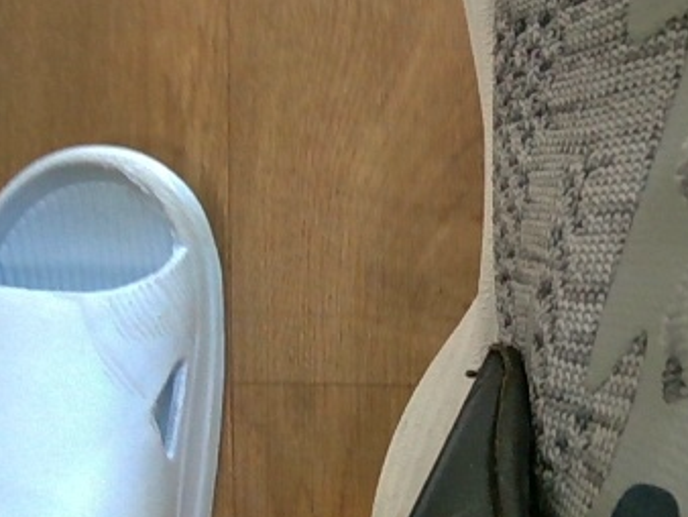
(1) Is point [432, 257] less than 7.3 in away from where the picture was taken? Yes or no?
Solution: No
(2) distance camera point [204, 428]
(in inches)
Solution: 12.3 in
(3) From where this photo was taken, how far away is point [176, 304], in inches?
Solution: 11.4 in
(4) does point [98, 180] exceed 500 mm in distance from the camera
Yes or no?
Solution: No
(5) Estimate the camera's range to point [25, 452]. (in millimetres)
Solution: 273 mm
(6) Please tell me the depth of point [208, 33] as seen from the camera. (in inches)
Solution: 12.3 in
